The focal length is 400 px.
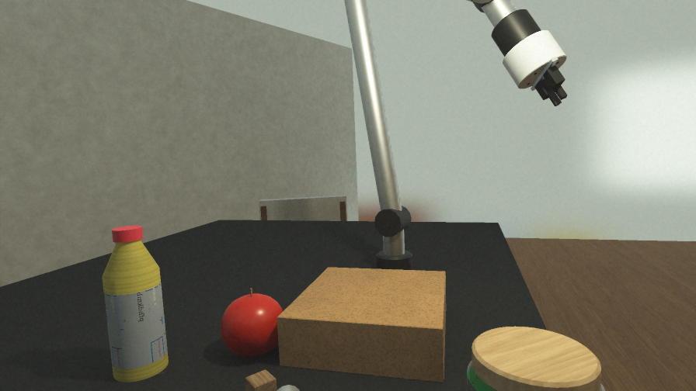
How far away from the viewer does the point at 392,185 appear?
0.772 metres

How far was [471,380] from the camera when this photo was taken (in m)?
0.266

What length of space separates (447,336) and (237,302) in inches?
10.52

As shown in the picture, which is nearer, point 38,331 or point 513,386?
point 513,386

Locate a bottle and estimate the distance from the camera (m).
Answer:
(134,308), 0.433 m

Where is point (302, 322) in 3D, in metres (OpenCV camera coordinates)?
(-0.051, 0.141, 0.445)

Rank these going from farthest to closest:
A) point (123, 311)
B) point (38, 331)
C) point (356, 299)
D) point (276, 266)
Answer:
point (276, 266), point (38, 331), point (356, 299), point (123, 311)

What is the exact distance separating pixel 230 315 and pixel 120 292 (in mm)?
119

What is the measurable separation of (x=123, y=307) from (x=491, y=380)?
0.376m

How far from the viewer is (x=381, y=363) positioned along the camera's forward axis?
1.404 feet

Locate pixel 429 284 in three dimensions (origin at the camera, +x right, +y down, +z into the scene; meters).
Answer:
(0.110, 0.120, 0.539)

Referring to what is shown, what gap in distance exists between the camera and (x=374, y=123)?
0.766m

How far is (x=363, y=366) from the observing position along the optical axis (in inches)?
17.07

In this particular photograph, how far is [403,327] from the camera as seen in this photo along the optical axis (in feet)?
1.368

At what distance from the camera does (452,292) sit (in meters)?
0.670

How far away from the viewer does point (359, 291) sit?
0.524 meters

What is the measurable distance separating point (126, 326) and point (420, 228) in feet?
2.949

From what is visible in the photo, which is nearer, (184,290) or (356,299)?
(356,299)

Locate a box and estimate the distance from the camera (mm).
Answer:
[368,323], 426 mm
